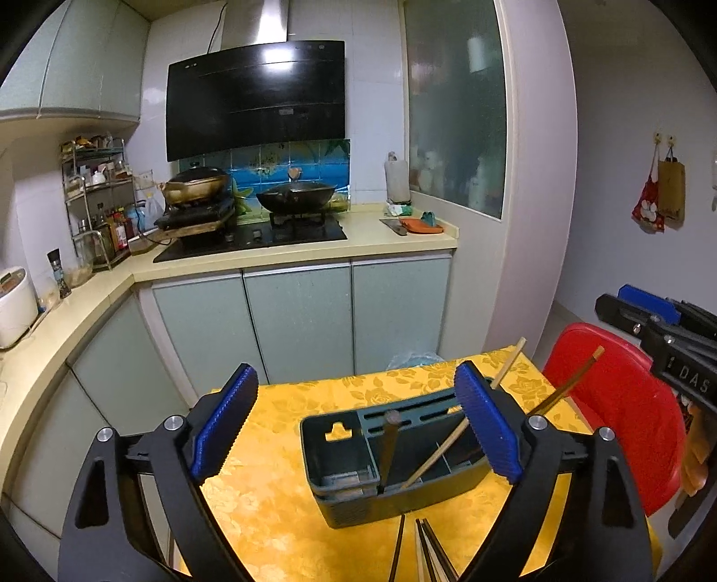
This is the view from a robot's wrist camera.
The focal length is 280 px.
Input: Is it more than 0.95 m from the camera to the spot at x=482, y=100? (yes/no)
Output: No.
Input: How far from the camera would you say the spot at x=416, y=101 is? Roughly is fine.
Output: 1.06 m.
Input: So is the spot at x=462, y=143 further from the camera than 0.4 m, would you say? (yes/no)
Output: Yes.
Input: What's the camera's distance to the spot at x=448, y=268? Roughly is fine.
Output: 1.00 m.
Input: how much further back is the spot at x=359, y=96 compared to the spot at x=217, y=103
Roughly is fine.
Output: 0.23 m.
